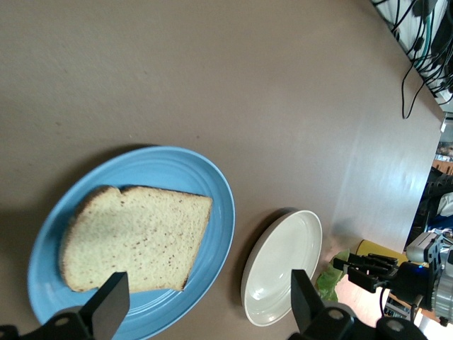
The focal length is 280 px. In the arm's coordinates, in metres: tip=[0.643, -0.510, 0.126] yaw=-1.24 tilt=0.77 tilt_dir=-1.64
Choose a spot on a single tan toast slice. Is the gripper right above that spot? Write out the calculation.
Single tan toast slice: pixel (134, 237)
Going straight down, the gripper lands at: (130, 209)
Error right in the picture ≈ 0.000 m
Error up in the picture ≈ -0.028 m
Picture right, in the arm's axes = (cos(yaw), sin(yaw)) = (cos(-1.24), sin(-1.24)) = (0.325, -0.946)
Picture up, in the arm's axes = (-sin(yaw), cos(yaw)) = (0.946, 0.325)
Move = error right × picture right + error up × picture up = 0.000 × (0.325, -0.946) + (-0.028) × (0.946, 0.325) = (-0.026, -0.009) m
Goal = tip + move = (0.643, -0.510) + (-0.026, -0.009) = (0.617, -0.519) m
Length of the move = √((-0.026)² + (-0.009)²) = 0.028 m
Lined up (within 0.02 m)? 0.028 ≥ 0.02, so no
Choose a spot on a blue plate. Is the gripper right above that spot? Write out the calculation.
Blue plate: pixel (223, 212)
Going straight down, the gripper lands at: (130, 209)
Error right in the picture ≈ 0.108 m
Error up in the picture ≈ -0.043 m
Picture right, in the arm's axes = (cos(yaw), sin(yaw)) = (cos(-1.24), sin(-1.24)) = (0.325, -0.946)
Picture up, in the arm's axes = (-sin(yaw), cos(yaw)) = (0.946, 0.325)
Move = error right × picture right + error up × picture up = 0.108 × (0.325, -0.946) + (-0.043) × (0.946, 0.325) = (-0.006, -0.116) m
Goal = tip + move = (0.643, -0.510) + (-0.006, -0.116) = (0.637, -0.626) m
Length of the move = √((-0.006)² + (-0.116)²) = 0.116 m
Lined up (within 0.02 m)? 0.116 ≥ 0.02, so no
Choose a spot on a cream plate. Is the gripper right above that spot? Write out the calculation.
Cream plate: pixel (283, 269)
Going straight down, the gripper lands at: (130, 209)
Error right in the picture ≈ 0.251 m
Error up in the picture ≈ -0.216 m
Picture right, in the arm's axes = (cos(yaw), sin(yaw)) = (cos(-1.24), sin(-1.24)) = (0.325, -0.946)
Picture up, in the arm's axes = (-sin(yaw), cos(yaw)) = (0.946, 0.325)
Move = error right × picture right + error up × picture up = 0.251 × (0.325, -0.946) + (-0.216) × (0.946, 0.325) = (-0.123, -0.308) m
Goal = tip + move = (0.643, -0.510) + (-0.123, -0.308) = (0.520, -0.818) m
Length of the move = √((-0.123)² + (-0.308)²) = 0.332 m
Lined up (within 0.02 m)? 0.332 ≥ 0.02, so no
